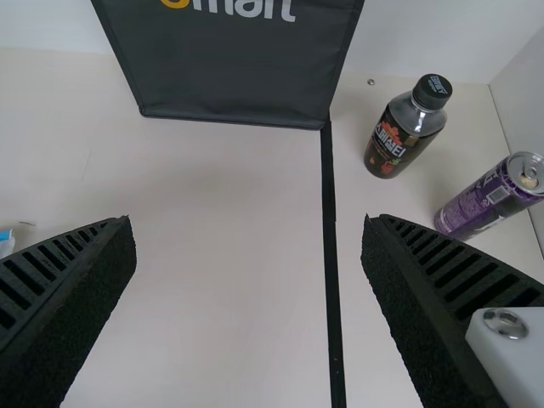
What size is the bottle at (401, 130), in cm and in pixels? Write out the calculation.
Real size ≈ 16.5 cm
Edges: (367, 169), (447, 81)
Size in the image = √((447 - 367)² + (169 - 81)²) = 119 px
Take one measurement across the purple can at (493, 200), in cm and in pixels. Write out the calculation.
Real size ≈ 5.4 cm
Edges: (481, 177), (502, 218)
Size in the image = √((502 - 481)² + (218 - 177)²) = 46 px
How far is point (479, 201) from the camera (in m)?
0.391
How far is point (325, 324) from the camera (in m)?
0.415
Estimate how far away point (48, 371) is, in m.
0.067
